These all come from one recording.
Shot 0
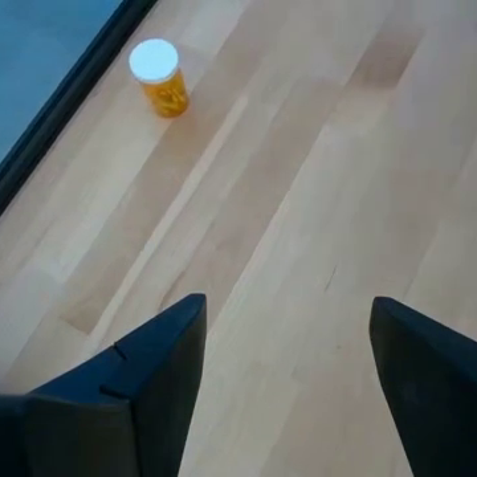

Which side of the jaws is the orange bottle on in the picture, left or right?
left
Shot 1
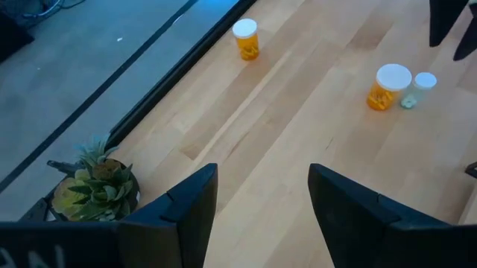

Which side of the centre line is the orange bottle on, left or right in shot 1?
right
